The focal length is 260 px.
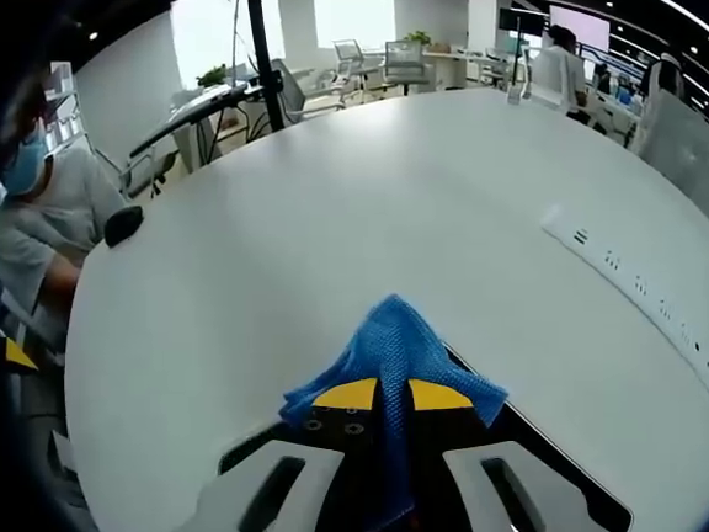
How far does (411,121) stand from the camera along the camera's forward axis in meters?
0.40

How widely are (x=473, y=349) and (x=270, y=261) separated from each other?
0.17 m

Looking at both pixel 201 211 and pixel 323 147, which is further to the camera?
pixel 323 147

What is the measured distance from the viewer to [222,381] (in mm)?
148

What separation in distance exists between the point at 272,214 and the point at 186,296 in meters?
0.12

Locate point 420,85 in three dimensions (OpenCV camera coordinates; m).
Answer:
(0.830, -2.449, 2.824)

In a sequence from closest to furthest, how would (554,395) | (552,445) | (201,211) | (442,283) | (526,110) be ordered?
(552,445) < (554,395) < (442,283) < (201,211) < (526,110)

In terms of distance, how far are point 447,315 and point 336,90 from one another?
153.12 inches

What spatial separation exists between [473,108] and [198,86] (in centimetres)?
232.9

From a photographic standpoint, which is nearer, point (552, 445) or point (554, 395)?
point (552, 445)

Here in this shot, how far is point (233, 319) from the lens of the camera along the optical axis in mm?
180

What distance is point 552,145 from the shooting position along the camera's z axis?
1.044ft

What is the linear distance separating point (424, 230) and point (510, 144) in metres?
0.26

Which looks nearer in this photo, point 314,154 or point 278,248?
point 278,248

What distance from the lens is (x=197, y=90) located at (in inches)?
60.85

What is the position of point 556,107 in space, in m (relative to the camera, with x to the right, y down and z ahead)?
(1.339, -1.091, 1.112)

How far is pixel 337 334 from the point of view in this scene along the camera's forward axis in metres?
0.16

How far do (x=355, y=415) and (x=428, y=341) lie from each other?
5.9 centimetres

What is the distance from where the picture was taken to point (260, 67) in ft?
1.58

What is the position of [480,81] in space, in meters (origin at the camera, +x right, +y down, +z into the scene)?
(2.195, -3.373, 3.437)

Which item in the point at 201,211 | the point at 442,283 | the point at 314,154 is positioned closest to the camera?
the point at 442,283

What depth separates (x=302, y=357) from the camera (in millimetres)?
155

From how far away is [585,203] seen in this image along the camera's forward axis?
0.21m
